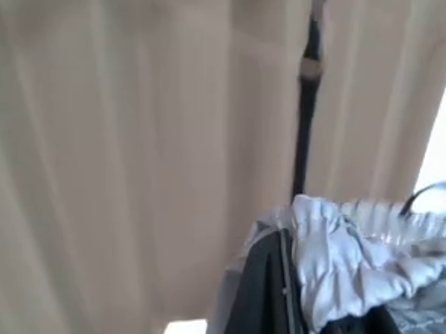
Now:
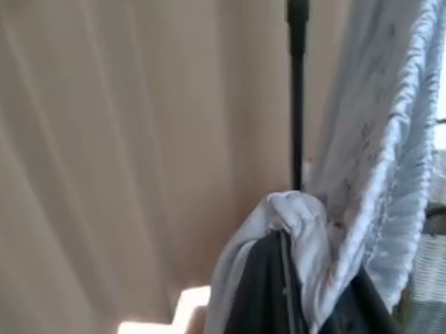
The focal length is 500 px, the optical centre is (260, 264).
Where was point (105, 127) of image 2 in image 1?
[106, 161]
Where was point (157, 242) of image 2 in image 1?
[147, 276]
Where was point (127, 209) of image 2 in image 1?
[120, 242]
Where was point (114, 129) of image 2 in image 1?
[115, 163]
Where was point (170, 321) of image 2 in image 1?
out of view
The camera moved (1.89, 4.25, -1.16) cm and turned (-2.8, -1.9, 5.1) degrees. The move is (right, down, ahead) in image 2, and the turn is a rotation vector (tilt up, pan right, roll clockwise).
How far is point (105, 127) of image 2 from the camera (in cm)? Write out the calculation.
Match in image 1: (106, 161)
Lens distortion: small
Without the rotation = (106, 161) rotated by (2.8, 1.9, -5.1) degrees = (113, 150)
Shift in y = 150 - 127 = 23 px
Pixels from centre = 150 - 264 = -114 px
Depth = (focal length × move down - pixels from centre × move ahead) / shift = (500 × 4.25 - (-114) × (-1.16)) / 23 = (2125 - 132.24) / 23 = 1992.76 / 23 = 86.6 cm
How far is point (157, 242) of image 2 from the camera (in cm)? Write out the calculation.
Match in image 1: (147, 276)
Lens distortion: small
Without the rotation = (147, 276) rotated by (2.8, 1.9, -5.1) degrees = (165, 261)
Shift in y = 261 - 242 = 19 px
Pixels from centre = 261 - 264 = -3 px
Depth = (focal length × move down - pixels from centre × move ahead) / shift = (500 × 4.25 - (-3) × (-1.16)) / 19 = (2125 - 3.48) / 19 = 2121.52 / 19 = 111.7 cm
